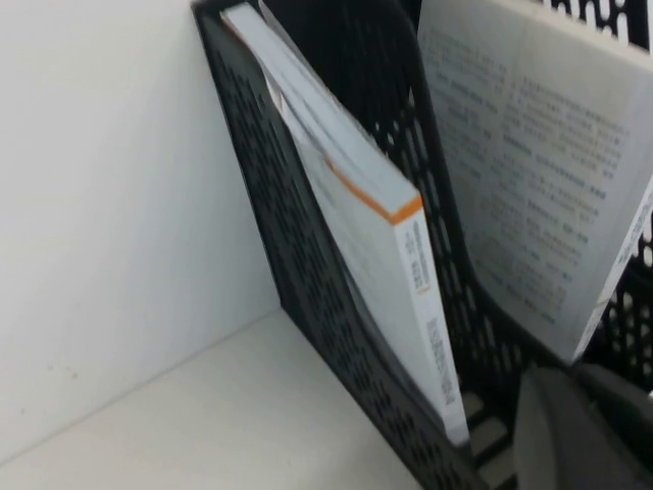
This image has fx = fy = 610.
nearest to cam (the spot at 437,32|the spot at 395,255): The spot at 395,255.
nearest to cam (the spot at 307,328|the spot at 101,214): The spot at 101,214.
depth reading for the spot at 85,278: 42 cm.
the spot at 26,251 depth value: 38 cm.
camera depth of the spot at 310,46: 38 cm.
